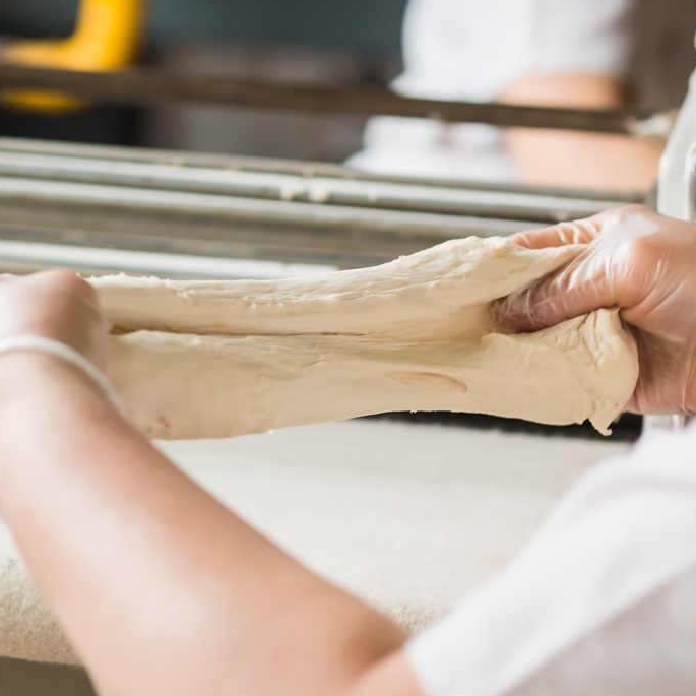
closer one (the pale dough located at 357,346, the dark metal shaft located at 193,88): the pale dough
